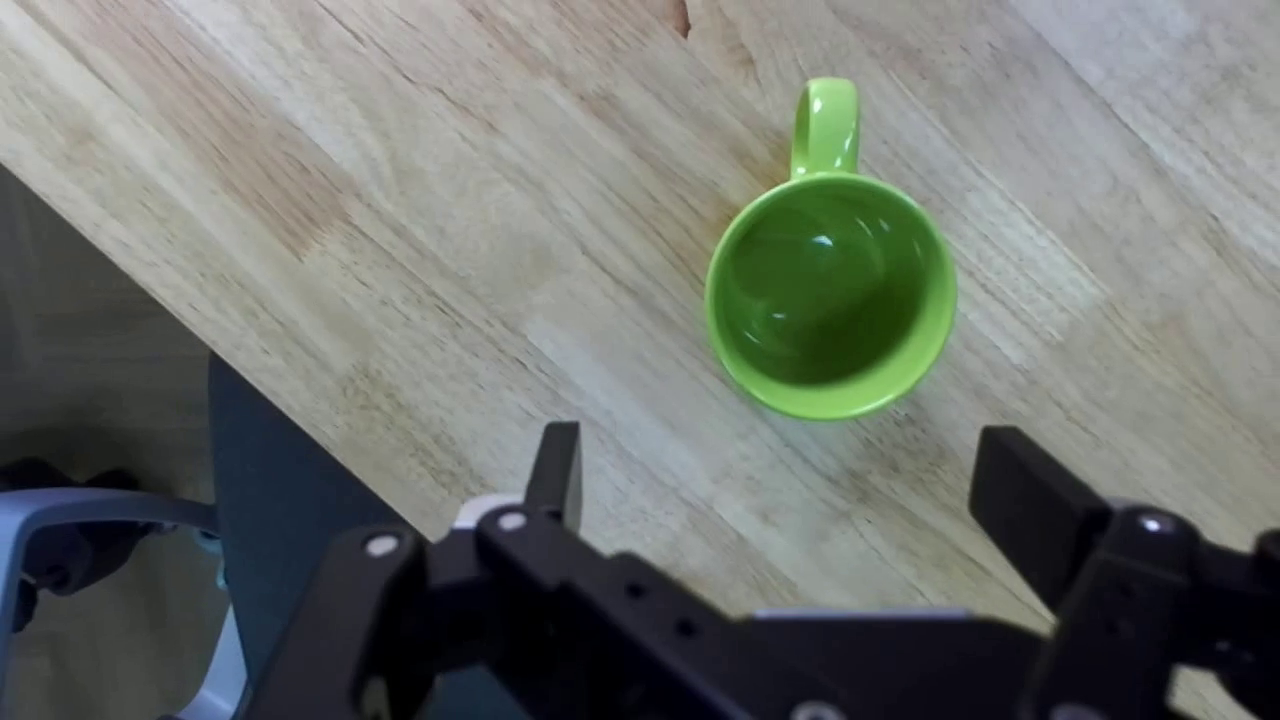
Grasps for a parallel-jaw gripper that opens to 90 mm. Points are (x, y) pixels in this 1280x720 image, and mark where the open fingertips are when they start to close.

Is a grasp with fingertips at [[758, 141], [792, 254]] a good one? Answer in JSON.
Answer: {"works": true}

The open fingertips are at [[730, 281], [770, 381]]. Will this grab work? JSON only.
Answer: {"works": false, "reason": "too_narrow"}

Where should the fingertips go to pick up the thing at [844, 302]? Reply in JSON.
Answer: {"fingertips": [[726, 386], [773, 159]]}

